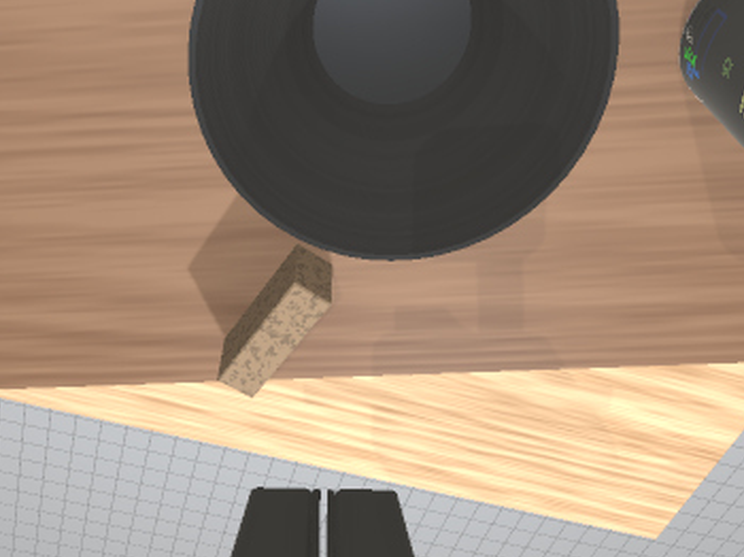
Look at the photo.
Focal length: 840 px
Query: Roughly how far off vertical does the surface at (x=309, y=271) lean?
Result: 0°
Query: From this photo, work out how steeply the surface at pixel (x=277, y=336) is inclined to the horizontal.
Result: 0°
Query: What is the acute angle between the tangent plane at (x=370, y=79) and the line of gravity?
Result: 90°
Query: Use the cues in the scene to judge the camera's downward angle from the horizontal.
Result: 58°
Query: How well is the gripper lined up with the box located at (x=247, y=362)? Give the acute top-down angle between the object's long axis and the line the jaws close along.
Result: 56°
